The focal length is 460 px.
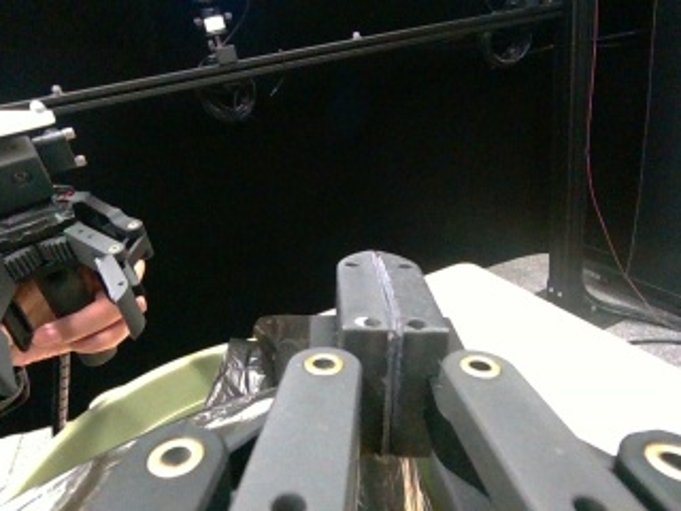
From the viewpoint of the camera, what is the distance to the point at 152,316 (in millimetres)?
1245

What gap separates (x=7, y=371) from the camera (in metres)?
0.19

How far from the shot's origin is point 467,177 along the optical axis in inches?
58.09

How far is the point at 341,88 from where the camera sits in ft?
4.00

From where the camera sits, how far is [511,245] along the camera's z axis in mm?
1652

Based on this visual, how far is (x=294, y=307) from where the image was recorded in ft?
4.59

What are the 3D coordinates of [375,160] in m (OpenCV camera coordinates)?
(0.100, -0.272, 1.333)

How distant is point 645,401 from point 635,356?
0.07 m

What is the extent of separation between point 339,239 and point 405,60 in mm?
528

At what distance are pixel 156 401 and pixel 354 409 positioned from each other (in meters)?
0.25

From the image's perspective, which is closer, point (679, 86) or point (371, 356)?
point (371, 356)

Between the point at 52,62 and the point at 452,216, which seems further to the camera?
the point at 452,216

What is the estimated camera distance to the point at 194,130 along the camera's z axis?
1124mm

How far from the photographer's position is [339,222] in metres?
1.36

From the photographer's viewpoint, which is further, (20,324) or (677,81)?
(677,81)

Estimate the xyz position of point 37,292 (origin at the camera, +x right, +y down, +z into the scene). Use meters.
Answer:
(-0.189, 0.023, 0.281)

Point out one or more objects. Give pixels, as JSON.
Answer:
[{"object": "bag", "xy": [247, 352]}]

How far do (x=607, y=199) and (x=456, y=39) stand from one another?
740 mm
